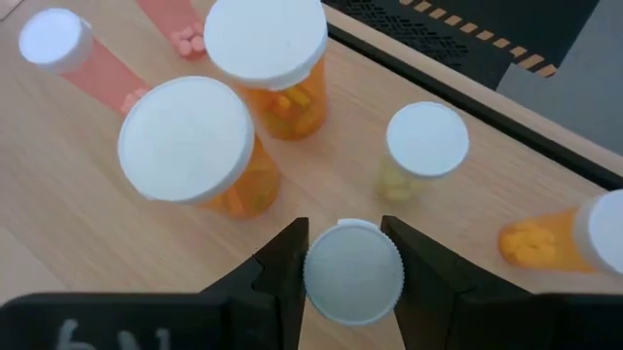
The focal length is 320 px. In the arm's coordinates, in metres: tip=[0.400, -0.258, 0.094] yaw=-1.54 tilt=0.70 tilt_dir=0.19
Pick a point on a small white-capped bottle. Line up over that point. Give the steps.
Small white-capped bottle: at (351, 272)
Going straight down, the gripper lands at: (346, 230)
Error right in the picture ≈ 0.002 m
Error up in the picture ≈ -0.014 m
Picture right, in the arm's axes = (cos(yaw), sin(yaw)) = (cos(-1.54), sin(-1.54)) = (0.031, -1.000)
Picture up, in the arm's axes = (-sin(yaw), cos(yaw)) = (1.000, 0.031)
Move = error right × picture right + error up × picture up = 0.002 × (0.031, -1.000) + (-0.014) × (1.000, 0.031) = (-0.014, -0.002) m
Goal = tip + move = (0.400, -0.258) + (-0.014, -0.002) = (0.386, -0.260) m
Distance to move = √((-0.014)² + (-0.002)²) = 0.014 m
Lined up before the move (within 0.02 m)? 0.014 < 0.02, so yes
